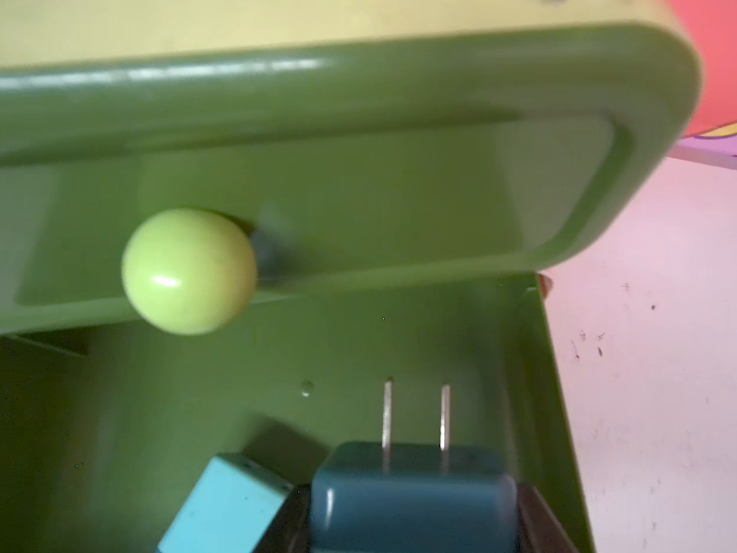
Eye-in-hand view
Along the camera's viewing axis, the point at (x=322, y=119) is 65 millimeters out.
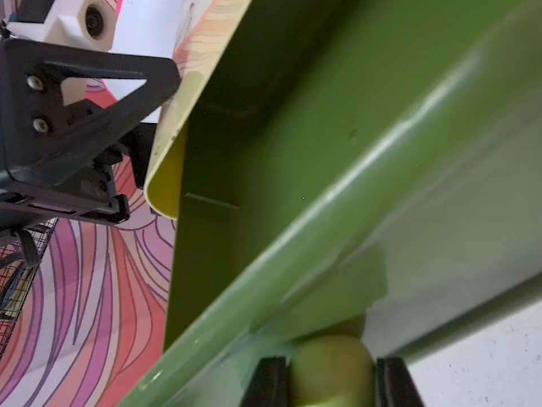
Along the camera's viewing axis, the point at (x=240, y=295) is 83 millimeters out.
